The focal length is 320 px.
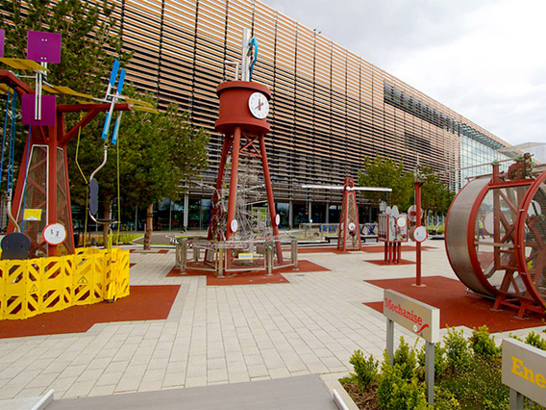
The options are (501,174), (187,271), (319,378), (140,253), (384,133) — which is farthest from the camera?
(384,133)

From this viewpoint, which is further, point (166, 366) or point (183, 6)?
point (183, 6)

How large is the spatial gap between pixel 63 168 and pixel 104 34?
7212mm

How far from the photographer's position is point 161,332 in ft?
20.0

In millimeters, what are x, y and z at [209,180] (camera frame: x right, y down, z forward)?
(-6956, -2658, 34125)

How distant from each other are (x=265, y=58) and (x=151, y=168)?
24743 millimetres

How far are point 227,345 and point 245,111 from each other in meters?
9.61

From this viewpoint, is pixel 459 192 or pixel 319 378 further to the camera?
pixel 459 192

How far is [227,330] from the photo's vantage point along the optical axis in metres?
6.27

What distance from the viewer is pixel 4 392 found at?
3.91m

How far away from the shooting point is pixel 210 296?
899cm

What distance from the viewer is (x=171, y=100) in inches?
1203

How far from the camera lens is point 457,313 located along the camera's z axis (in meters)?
7.81

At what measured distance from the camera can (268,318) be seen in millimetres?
7141

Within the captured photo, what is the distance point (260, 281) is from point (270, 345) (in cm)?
580

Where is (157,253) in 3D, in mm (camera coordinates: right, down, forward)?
(-6907, 2889, 18634)

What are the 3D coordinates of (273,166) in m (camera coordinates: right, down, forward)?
(0.02, -4.62, 37.59)

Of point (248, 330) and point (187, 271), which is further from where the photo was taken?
point (187, 271)

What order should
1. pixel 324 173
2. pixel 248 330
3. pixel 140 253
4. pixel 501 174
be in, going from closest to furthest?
pixel 248 330 → pixel 501 174 → pixel 140 253 → pixel 324 173

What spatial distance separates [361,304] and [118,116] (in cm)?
855

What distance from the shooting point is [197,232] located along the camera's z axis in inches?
1360

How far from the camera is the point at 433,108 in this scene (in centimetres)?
6260

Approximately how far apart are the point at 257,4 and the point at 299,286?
35.0 m
